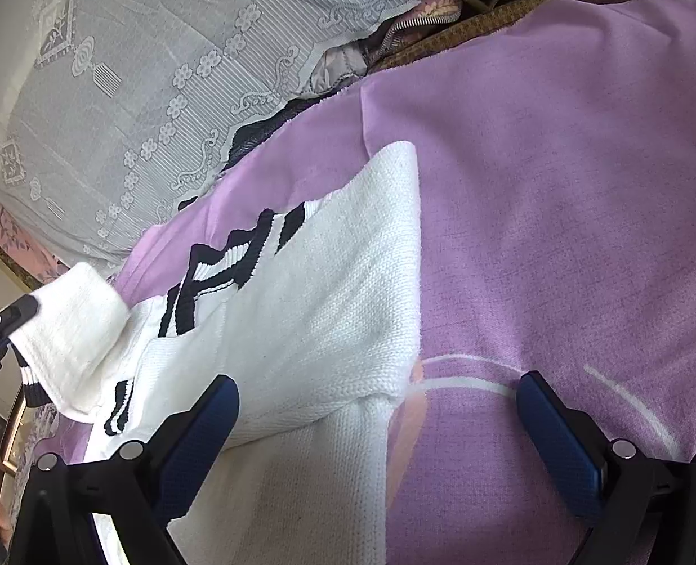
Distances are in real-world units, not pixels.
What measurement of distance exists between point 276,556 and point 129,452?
2.77 inches

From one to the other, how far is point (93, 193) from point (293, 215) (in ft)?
2.463

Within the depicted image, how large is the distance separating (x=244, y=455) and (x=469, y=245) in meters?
0.140

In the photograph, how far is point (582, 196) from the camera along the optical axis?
11.8 cm

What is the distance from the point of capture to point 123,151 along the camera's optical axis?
603mm

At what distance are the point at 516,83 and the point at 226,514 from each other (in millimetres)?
277

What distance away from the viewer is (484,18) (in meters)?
0.337

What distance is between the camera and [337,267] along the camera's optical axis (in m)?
0.175

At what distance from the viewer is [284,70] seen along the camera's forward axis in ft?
1.545

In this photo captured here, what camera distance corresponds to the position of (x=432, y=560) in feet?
0.254

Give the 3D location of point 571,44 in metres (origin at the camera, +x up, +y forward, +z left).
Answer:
(0.155, 0.148, -0.140)

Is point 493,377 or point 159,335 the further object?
point 159,335

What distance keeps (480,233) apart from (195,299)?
0.273m

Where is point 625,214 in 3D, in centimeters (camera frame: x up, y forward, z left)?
(2.7, 10.0, -10.6)

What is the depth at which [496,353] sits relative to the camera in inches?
4.34

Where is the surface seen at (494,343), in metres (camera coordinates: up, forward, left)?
(-0.022, 0.113, -0.051)

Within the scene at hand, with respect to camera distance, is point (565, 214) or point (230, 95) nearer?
point (565, 214)

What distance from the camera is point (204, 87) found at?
51.0cm

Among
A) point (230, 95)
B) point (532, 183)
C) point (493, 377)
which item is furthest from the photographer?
point (230, 95)

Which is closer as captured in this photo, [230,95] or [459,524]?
[459,524]

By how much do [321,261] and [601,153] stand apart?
153 mm

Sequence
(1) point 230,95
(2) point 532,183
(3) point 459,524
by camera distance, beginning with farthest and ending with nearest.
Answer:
(1) point 230,95 → (2) point 532,183 → (3) point 459,524

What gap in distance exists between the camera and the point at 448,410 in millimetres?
108
